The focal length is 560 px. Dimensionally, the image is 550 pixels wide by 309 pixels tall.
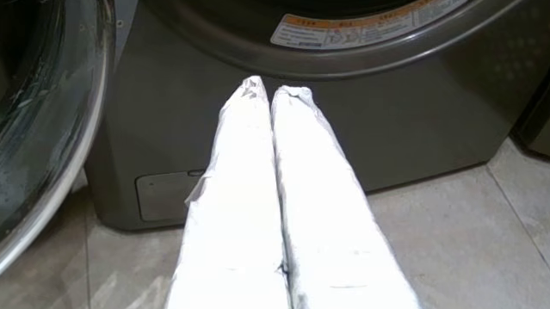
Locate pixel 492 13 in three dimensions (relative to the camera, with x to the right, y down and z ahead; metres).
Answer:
(0.256, -0.169, 0.690)

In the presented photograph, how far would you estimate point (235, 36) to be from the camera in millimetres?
616

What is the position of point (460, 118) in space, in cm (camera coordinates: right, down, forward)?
(26.5, -5.4, 83.9)

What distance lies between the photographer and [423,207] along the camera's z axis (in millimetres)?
925

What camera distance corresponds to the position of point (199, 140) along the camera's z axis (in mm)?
694

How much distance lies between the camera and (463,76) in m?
0.761

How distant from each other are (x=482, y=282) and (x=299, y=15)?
0.487 metres

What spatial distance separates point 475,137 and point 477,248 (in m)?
0.170

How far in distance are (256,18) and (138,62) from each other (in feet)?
0.454

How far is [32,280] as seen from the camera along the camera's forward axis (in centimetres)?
77.1

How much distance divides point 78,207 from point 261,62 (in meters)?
0.410

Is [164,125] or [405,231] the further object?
[405,231]

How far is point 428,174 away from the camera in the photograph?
931 mm

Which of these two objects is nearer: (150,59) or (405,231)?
(150,59)

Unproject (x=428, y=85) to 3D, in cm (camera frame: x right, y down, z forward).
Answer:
(19.6, -9.1, 75.1)

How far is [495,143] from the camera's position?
0.938m

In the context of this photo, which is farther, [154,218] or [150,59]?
[154,218]

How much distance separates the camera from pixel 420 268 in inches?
33.53

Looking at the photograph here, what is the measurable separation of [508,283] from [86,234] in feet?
2.055

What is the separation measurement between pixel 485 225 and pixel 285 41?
477mm

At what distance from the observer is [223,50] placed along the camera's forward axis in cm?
60.2
